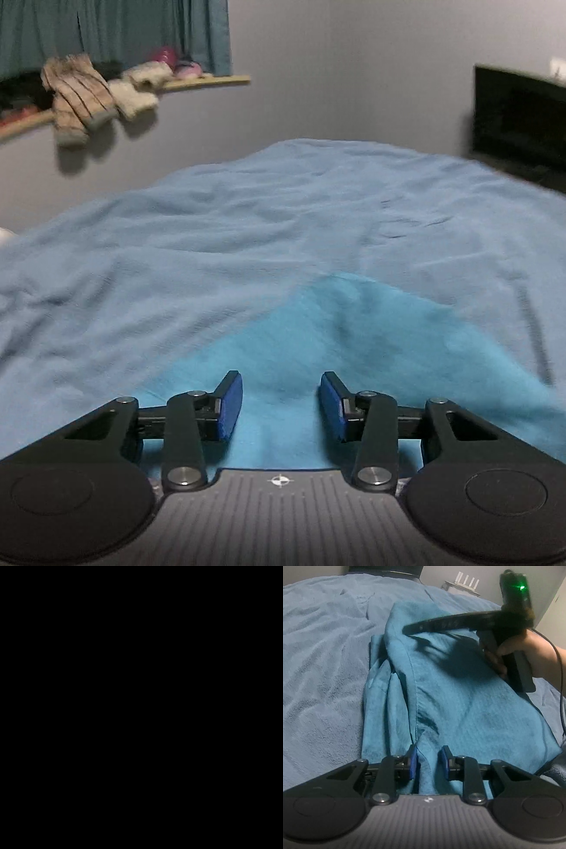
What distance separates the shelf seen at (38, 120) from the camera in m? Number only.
1.12
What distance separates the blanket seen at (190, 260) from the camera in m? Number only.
0.39
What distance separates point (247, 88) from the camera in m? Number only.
1.71
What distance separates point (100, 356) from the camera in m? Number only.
0.28
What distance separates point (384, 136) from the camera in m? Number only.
1.83
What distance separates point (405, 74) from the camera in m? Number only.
1.54
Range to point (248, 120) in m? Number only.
1.81
